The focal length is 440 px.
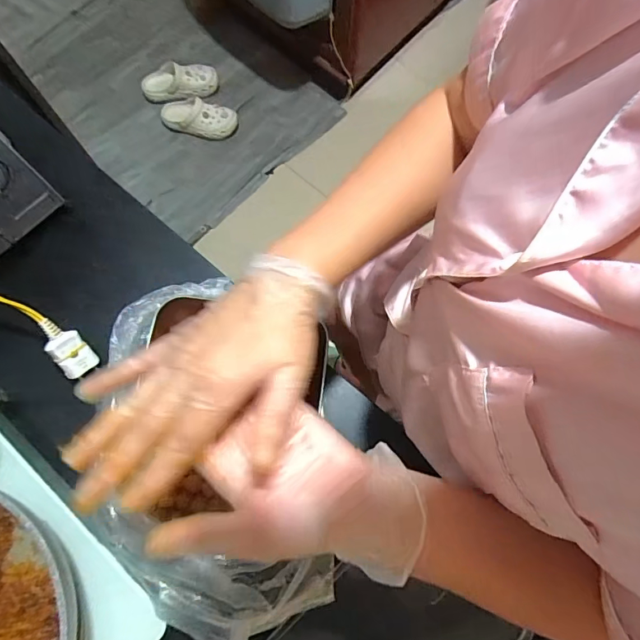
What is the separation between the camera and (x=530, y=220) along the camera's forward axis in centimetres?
21.0

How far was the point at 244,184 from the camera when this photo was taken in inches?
60.16

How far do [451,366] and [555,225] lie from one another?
10.2 cm

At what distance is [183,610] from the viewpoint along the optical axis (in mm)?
365

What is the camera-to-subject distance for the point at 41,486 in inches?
17.29

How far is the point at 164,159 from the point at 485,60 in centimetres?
142.5

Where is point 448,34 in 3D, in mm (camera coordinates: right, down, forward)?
(482, -1048, 1635)

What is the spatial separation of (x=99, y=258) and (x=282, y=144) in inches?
44.83

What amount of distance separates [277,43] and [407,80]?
47.6 centimetres

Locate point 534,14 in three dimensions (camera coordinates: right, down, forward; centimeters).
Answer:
(11.9, -16.8, 24.2)

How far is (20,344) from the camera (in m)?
0.559

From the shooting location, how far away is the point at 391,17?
1.497 meters

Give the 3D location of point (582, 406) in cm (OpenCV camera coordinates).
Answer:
(11.7, 3.8, 18.8)

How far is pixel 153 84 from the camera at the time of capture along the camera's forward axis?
159.3cm

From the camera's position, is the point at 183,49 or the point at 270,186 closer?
the point at 270,186

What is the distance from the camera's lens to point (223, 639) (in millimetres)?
358

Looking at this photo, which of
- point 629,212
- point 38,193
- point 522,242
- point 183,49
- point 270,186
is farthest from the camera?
point 183,49

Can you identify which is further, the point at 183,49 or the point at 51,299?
the point at 183,49

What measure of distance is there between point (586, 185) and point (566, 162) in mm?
18

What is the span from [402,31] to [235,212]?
0.856 metres

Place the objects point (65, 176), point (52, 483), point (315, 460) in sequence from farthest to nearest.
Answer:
point (65, 176) → point (52, 483) → point (315, 460)

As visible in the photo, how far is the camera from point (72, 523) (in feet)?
1.406

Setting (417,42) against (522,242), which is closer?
(522,242)
